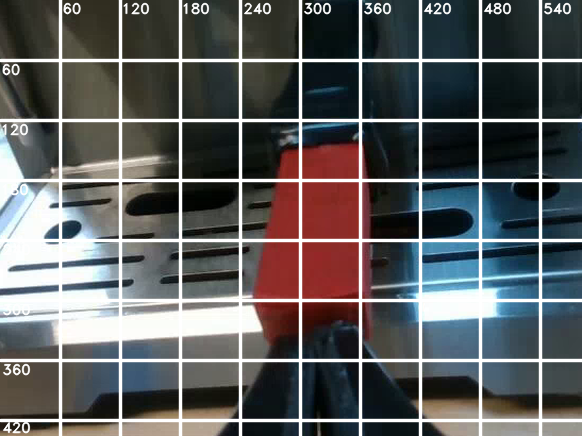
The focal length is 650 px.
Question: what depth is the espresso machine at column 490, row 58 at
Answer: I'd estimate 30.7 cm.

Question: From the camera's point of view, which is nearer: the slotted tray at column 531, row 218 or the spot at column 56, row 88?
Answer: The slotted tray at column 531, row 218.

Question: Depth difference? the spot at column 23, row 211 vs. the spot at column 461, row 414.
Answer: Around 8.7 cm, I think.

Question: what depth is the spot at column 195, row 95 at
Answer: Approximately 33.7 cm.

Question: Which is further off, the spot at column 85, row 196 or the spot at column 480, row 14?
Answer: Probably the spot at column 85, row 196.

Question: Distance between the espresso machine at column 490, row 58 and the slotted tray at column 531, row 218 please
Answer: The distance is about 8.8 cm.

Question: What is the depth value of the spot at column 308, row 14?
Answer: Depth: 20.0 cm.

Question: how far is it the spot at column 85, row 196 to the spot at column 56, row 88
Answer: Around 5.7 cm, point to point.

